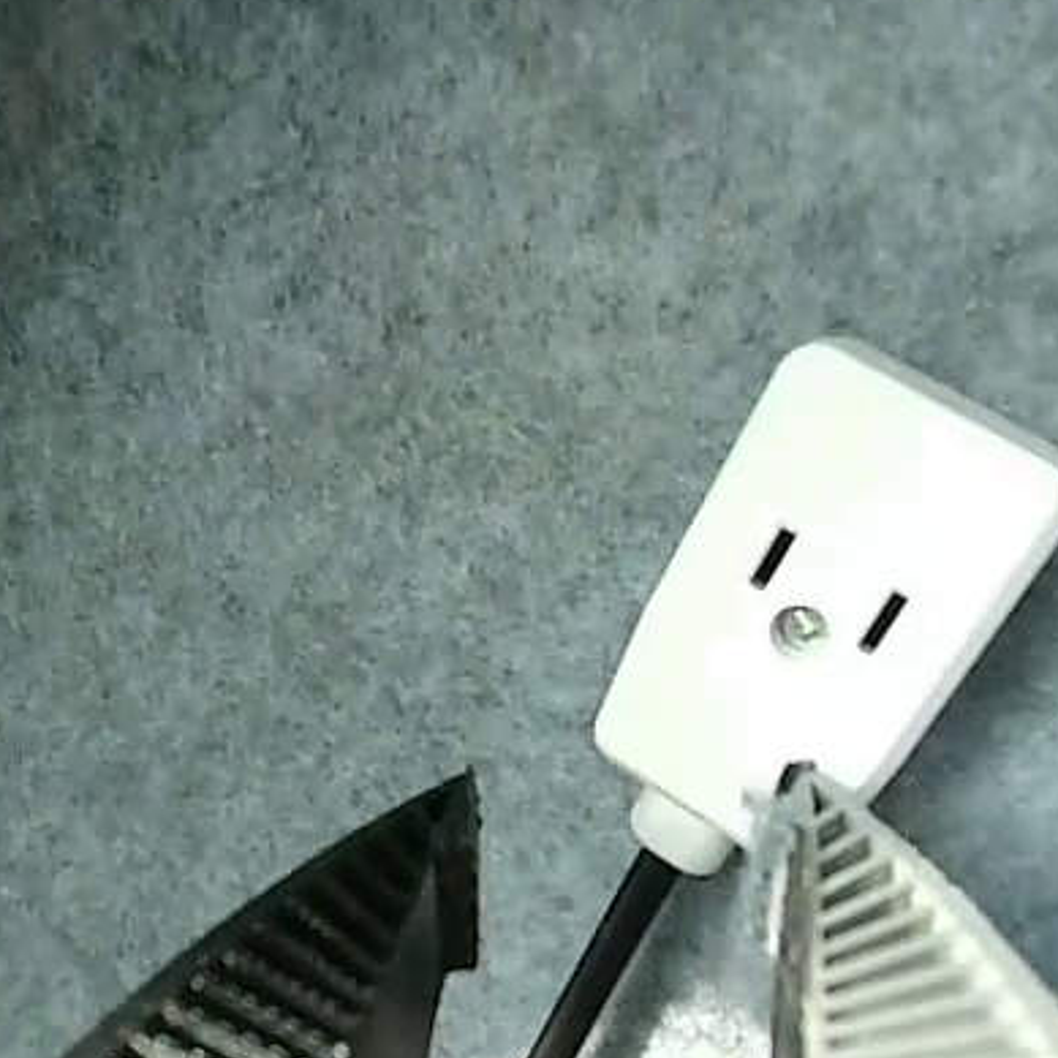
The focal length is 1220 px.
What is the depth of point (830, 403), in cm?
10.1
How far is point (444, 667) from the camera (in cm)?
13.6
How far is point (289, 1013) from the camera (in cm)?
9.5
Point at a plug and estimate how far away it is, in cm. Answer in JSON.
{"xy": [877, 523], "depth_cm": 10.1}
